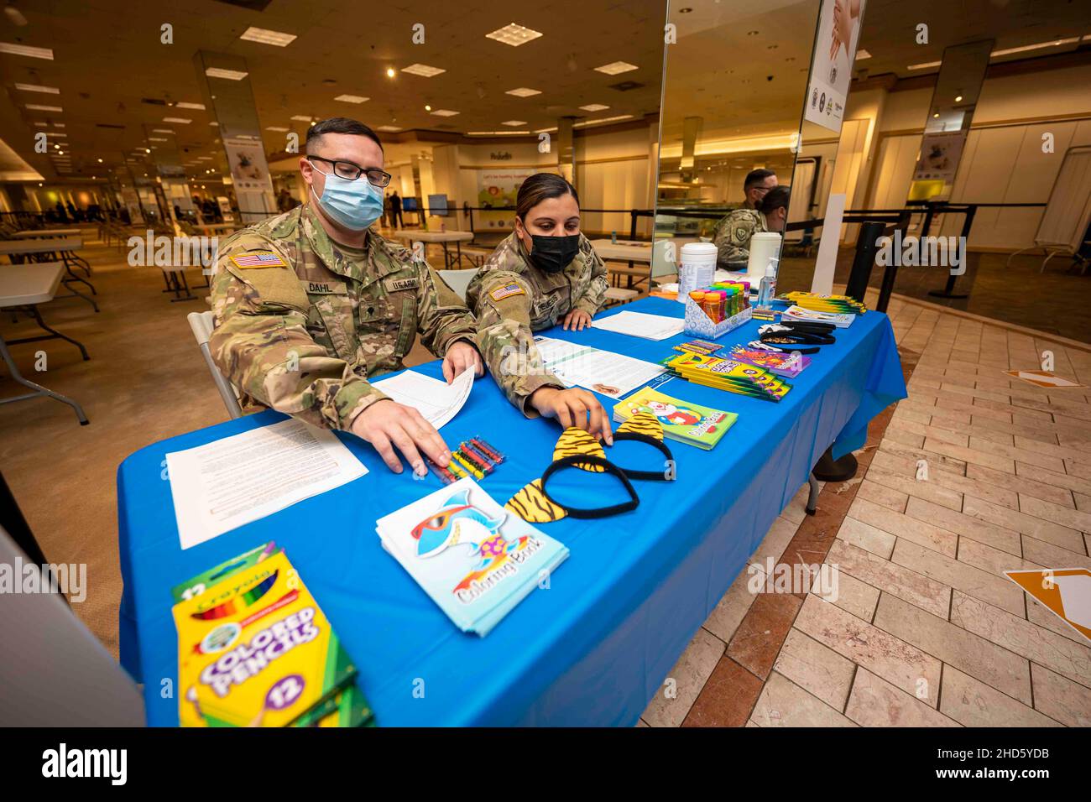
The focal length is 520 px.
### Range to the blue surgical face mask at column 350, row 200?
Roughly 998 millimetres.

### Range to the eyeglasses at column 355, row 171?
Roughly 1007 millimetres.

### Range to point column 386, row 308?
Roughly 1139 millimetres.

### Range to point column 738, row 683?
Roughly 925 millimetres.

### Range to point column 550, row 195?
Roughly 1227 millimetres.

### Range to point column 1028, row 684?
Roughly 904 millimetres.

